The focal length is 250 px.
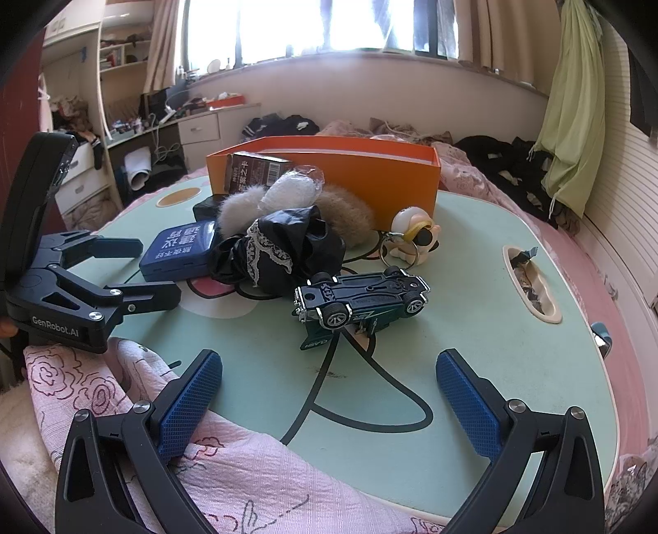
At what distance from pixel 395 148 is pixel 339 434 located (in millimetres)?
342

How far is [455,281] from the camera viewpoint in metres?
0.18

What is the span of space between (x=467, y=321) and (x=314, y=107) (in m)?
1.62

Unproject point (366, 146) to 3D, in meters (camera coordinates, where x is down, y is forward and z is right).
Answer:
(-0.185, 0.329, 0.059)

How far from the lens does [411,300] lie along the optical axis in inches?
5.22

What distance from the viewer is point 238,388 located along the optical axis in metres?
0.12

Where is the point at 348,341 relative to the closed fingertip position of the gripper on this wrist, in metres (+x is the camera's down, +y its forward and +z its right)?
(0.003, 0.014, 0.012)

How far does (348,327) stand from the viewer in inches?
5.93

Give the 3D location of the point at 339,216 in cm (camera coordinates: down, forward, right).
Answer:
(-4.6, 19.8, 1.1)

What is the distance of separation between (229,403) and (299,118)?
1654mm

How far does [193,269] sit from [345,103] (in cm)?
148.9

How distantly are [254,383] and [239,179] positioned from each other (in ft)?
0.65

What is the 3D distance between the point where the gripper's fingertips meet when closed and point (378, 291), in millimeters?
39

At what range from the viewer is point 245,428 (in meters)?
0.10

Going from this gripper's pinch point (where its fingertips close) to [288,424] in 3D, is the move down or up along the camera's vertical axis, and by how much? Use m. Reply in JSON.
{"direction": "down", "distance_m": 0.036}

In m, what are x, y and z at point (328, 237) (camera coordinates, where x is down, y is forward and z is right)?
(-0.022, 0.149, 0.002)

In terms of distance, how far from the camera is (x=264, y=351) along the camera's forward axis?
0.455 ft

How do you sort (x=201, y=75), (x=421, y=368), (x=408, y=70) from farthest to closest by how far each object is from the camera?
1. (x=201, y=75)
2. (x=408, y=70)
3. (x=421, y=368)

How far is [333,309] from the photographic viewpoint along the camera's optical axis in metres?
0.12

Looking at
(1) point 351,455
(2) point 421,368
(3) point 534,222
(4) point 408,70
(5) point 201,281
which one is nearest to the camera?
(1) point 351,455

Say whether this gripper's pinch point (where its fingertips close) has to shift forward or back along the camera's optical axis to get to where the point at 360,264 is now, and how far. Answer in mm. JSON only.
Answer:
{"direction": "forward", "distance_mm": 73}

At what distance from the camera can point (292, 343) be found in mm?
144

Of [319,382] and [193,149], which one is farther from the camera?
[193,149]

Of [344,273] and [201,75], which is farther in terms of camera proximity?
[201,75]

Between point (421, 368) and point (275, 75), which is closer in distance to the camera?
point (421, 368)

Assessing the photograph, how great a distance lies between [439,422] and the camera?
0.330ft

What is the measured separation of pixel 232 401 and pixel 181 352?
4.9 cm
